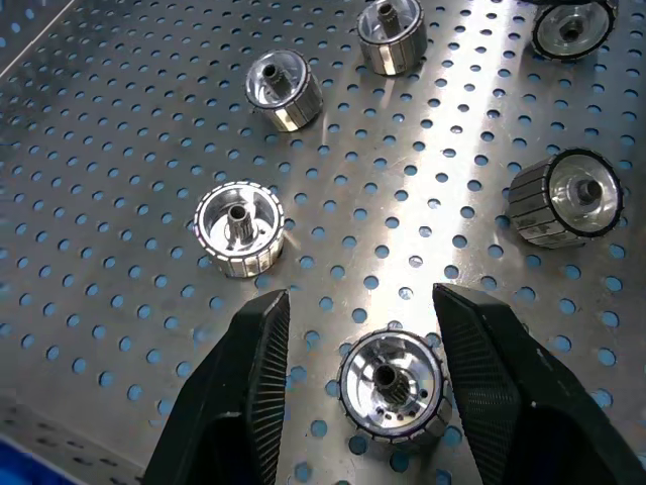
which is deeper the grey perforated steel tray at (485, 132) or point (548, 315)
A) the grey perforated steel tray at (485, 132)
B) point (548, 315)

A

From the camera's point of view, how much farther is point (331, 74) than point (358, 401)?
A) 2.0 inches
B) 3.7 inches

B

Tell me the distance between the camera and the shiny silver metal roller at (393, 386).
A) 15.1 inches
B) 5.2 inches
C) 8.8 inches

B

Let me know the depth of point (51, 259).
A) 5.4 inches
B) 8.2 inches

B

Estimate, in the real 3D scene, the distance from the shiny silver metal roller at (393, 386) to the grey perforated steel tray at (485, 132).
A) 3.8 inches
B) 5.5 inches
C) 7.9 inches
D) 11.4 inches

B

